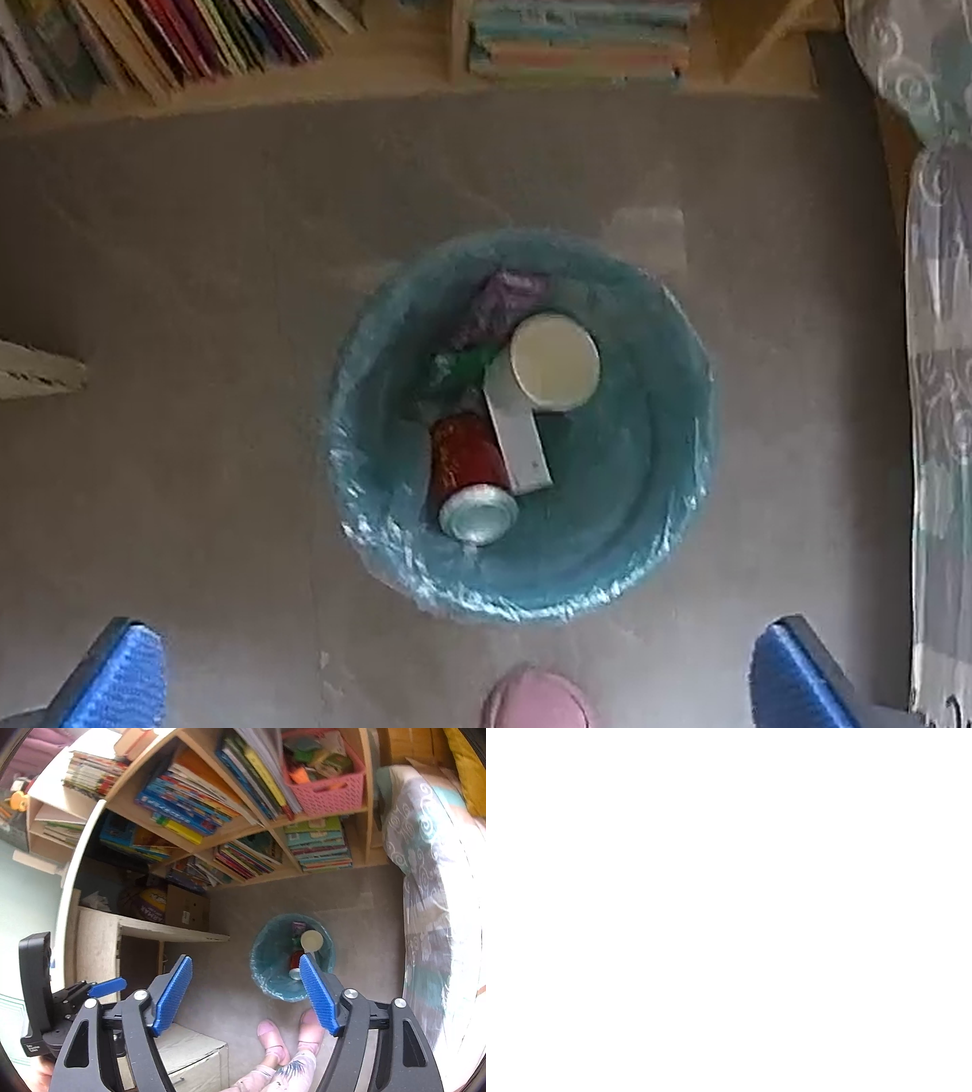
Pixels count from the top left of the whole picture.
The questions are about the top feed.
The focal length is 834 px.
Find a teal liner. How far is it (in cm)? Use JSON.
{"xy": [623, 525], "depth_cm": 58.1}
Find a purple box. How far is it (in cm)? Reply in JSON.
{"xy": [505, 294], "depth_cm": 59.4}
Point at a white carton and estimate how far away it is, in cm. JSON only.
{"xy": [517, 433], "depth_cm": 68.7}
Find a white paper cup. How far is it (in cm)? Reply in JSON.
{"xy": [554, 363], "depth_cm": 63.2}
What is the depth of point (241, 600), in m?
0.757
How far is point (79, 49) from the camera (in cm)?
65.2
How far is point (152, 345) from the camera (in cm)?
76.2
